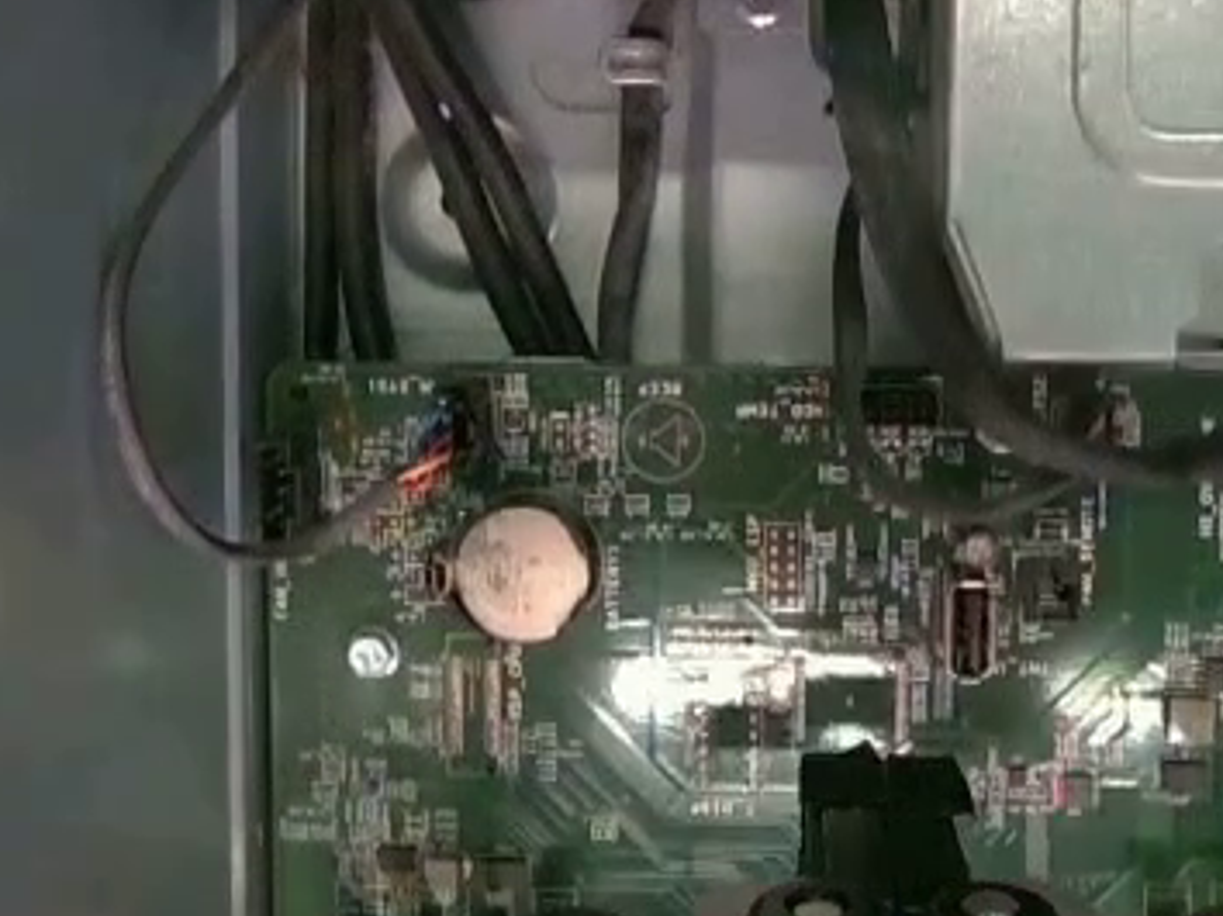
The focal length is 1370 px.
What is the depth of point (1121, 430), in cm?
20.6
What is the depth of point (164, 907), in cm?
18.1
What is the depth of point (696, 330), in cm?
22.0
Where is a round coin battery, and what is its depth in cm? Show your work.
Pixel: (523, 561)
Edge pixels: (523, 502), (523, 644)
Apparent span = 644 - 502 = 142 px
Actual span: about 2.1 cm
Depth = focal length * actual span / apparent span = 1370 * 2.1 / 142 = 20.3 cm
